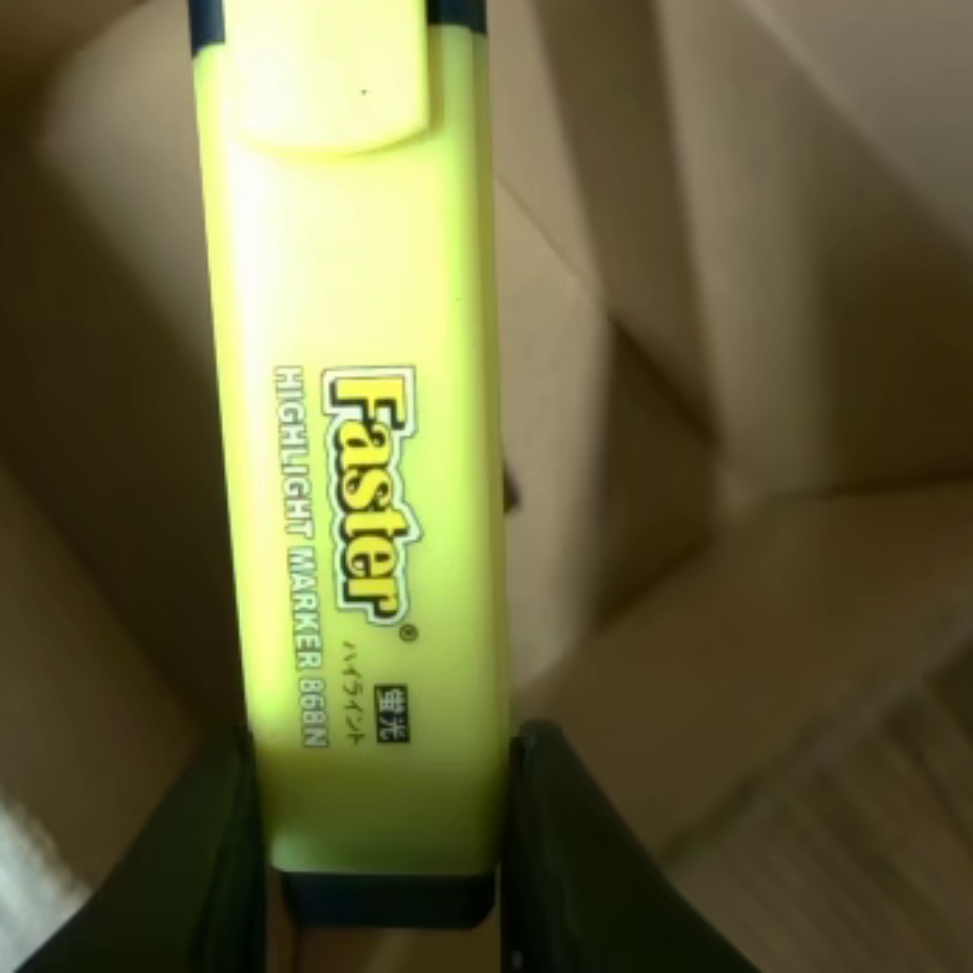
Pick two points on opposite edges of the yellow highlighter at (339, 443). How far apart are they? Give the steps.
Actual size: about 2.3 cm
Edge pixels: (225, 448), (495, 437)
Size in pixels = sqrt((495 - 225)^2 + (448 - 437)^2) = 270 px
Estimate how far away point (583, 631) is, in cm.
20.2
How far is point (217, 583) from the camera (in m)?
0.202
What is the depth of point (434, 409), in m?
0.075
